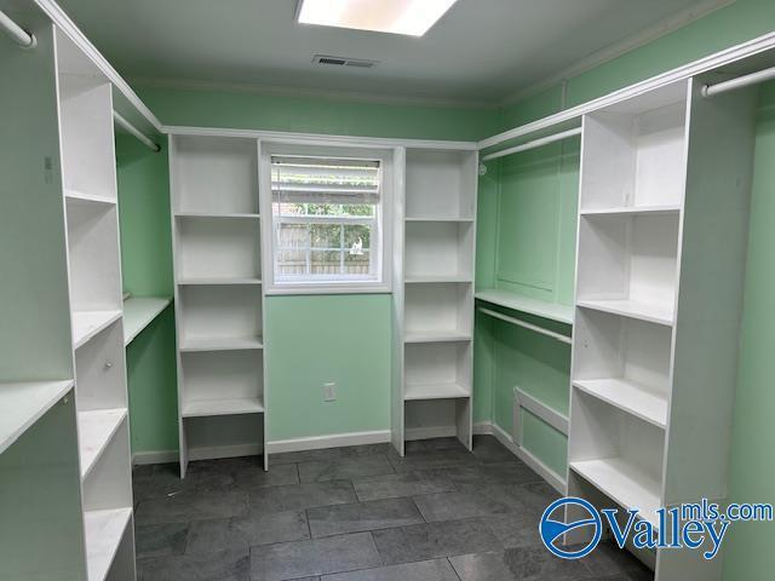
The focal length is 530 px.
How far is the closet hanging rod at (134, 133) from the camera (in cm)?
286.7
